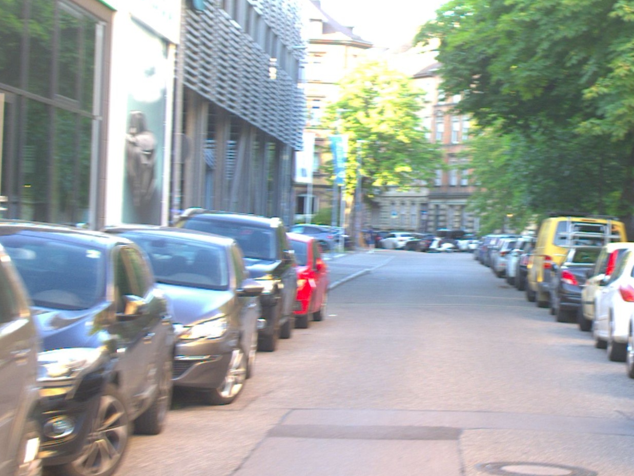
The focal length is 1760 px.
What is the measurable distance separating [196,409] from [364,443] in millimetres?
2883

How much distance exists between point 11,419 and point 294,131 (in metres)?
50.2

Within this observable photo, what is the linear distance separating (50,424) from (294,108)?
48962 mm

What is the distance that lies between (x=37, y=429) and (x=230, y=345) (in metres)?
6.72

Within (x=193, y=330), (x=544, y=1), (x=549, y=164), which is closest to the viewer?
(x=193, y=330)

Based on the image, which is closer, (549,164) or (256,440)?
(256,440)

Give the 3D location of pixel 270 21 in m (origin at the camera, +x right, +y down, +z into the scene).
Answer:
(-1.32, -6.04, 49.40)

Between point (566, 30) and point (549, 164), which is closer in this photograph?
point (566, 30)

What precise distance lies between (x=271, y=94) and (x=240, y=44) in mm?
7501

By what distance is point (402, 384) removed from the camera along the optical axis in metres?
18.1

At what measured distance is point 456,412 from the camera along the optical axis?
1542 cm

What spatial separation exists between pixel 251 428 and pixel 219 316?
1.48 m

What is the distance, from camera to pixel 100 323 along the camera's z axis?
414 inches

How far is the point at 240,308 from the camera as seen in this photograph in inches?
606

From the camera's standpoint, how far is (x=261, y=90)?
49424 mm

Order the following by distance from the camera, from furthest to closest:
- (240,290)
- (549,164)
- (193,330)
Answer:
(549,164) → (240,290) → (193,330)

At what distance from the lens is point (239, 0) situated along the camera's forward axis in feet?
153

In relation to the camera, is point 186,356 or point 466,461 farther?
point 186,356

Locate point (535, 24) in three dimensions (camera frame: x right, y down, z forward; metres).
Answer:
(4.26, -4.12, 34.09)

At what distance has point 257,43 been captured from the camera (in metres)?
47.0

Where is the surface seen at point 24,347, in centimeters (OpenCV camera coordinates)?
(-132, 49, 795)

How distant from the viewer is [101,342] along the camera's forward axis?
1017cm

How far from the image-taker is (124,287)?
11.2 m
